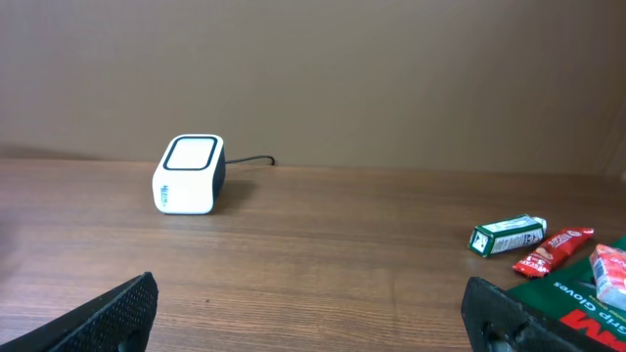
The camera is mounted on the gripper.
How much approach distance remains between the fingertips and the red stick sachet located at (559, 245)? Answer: 249 millimeters
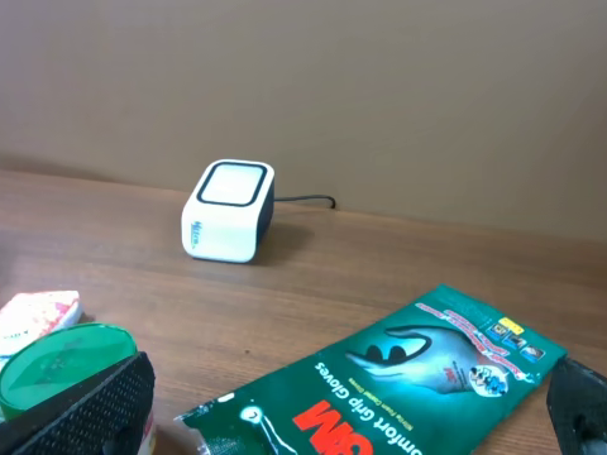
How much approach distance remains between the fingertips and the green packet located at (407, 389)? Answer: 157 millimeters
